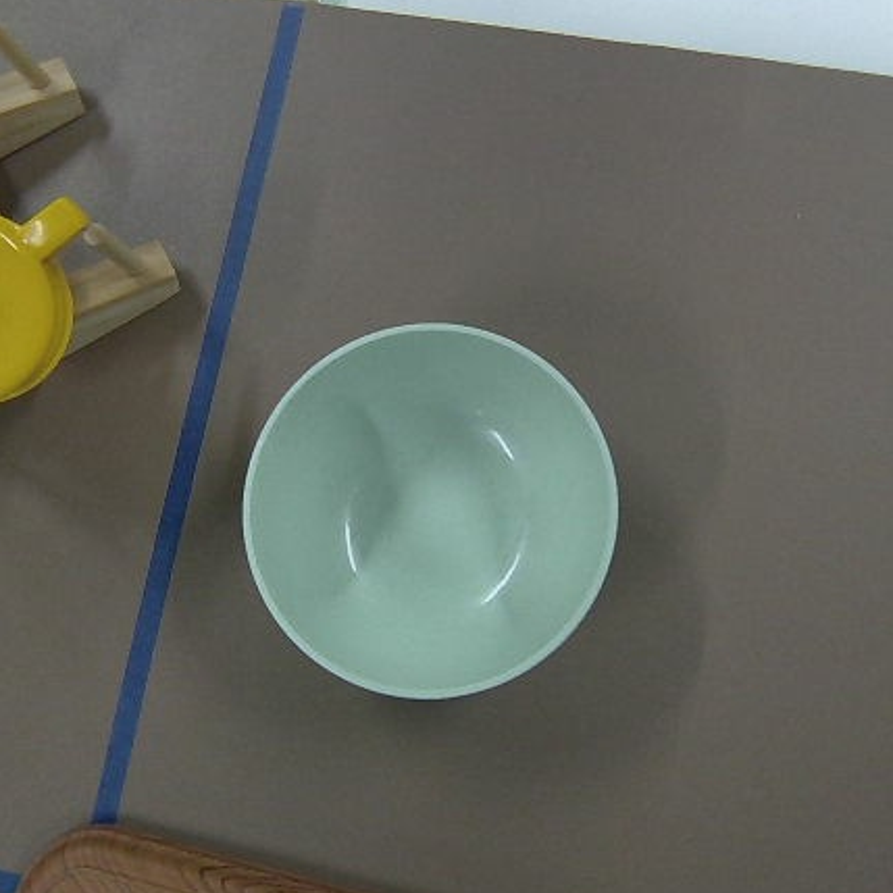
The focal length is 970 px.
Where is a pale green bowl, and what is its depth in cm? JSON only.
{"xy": [429, 498], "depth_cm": 39.3}
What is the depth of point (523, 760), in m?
0.38
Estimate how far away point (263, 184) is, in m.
0.43
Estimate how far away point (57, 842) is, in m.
0.38
